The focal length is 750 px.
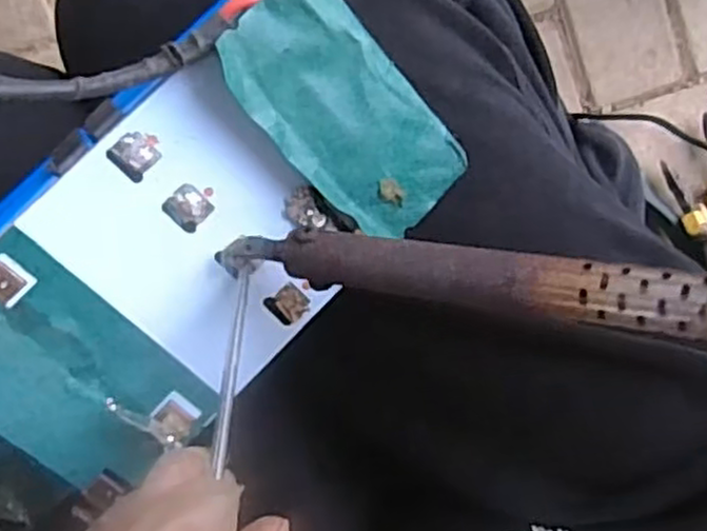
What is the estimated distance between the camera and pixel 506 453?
0.917ft

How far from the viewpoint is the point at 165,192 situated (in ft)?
0.592

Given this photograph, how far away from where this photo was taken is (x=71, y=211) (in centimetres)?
17.4

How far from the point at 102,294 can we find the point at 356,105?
0.250 feet

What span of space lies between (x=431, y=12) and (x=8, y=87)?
0.483 feet

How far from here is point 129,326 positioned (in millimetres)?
186

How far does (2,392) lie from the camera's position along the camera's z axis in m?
0.178

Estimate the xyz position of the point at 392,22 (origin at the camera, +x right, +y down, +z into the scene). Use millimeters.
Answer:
(13, -78, 234)

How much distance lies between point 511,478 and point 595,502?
3.0cm

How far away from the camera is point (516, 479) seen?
0.917 feet

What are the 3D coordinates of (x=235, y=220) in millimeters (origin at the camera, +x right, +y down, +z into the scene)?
(-29, -12, 188)

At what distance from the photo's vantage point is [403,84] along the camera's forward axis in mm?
192

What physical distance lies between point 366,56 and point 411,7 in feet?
0.226

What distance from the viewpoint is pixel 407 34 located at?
0.239m

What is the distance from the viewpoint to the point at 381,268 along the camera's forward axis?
163 mm

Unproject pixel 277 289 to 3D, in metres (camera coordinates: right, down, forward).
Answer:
(-0.019, 0.005, 0.197)
